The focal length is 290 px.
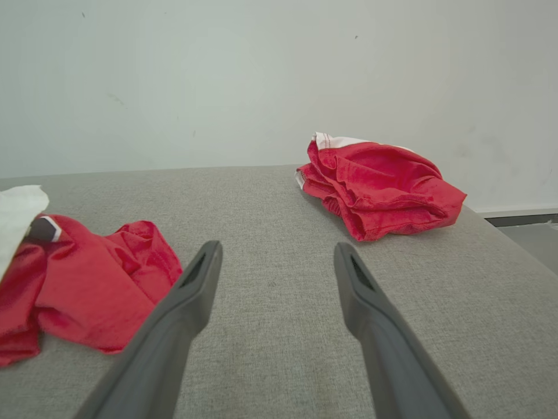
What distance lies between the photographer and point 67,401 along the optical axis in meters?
0.159

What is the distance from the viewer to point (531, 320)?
22.1 centimetres

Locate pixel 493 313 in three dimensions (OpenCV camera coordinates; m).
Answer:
(0.174, 0.084, 0.224)

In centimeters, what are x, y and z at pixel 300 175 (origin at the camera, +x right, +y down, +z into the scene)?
(2.8, -4.3, 36.4)

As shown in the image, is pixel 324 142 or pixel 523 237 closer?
pixel 324 142

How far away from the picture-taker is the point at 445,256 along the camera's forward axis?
27.6 centimetres

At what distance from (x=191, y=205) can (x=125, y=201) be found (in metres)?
0.082

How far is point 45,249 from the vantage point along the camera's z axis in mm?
200

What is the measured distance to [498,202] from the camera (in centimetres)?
97.6

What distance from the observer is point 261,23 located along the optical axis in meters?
0.592

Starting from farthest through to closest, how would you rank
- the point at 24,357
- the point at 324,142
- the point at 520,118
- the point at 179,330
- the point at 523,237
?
the point at 523,237 > the point at 520,118 > the point at 324,142 > the point at 24,357 > the point at 179,330

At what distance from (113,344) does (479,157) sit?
39.60 inches

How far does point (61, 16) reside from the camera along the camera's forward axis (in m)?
0.538

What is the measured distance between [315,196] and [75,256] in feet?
0.765

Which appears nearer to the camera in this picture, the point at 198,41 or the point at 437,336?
the point at 437,336

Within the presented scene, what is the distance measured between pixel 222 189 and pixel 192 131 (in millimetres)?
371

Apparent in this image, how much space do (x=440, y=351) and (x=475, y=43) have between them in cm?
78.3

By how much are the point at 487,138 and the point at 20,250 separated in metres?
1.028

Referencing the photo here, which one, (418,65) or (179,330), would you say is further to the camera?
(418,65)

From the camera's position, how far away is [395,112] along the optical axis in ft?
2.391

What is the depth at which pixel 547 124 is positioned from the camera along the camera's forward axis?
0.810m

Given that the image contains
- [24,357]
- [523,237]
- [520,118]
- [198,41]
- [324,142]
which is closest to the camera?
[24,357]

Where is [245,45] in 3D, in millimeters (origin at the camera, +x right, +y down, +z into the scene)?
(-71, -354, 608)
